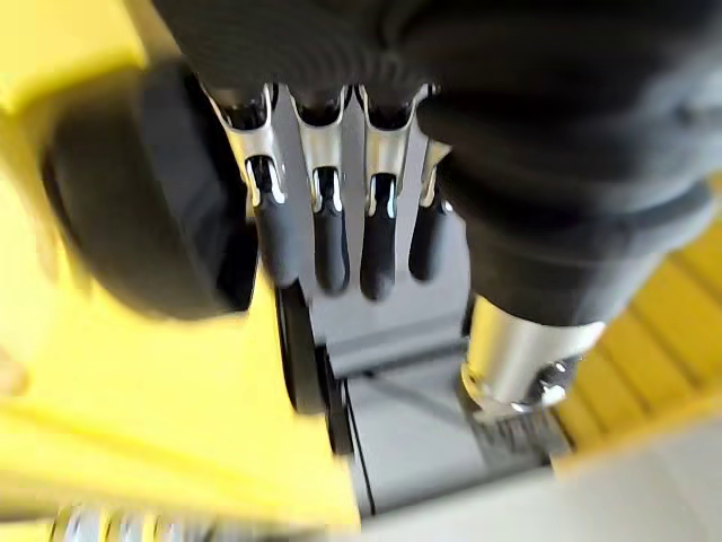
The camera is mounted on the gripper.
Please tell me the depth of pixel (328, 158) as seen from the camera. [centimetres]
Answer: Around 13.1 cm
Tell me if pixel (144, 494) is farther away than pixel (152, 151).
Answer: Yep
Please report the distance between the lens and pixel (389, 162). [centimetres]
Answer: Around 14.6 cm
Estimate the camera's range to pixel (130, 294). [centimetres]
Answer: Around 15.8 cm
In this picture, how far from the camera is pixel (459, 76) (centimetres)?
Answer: Around 5.3 cm
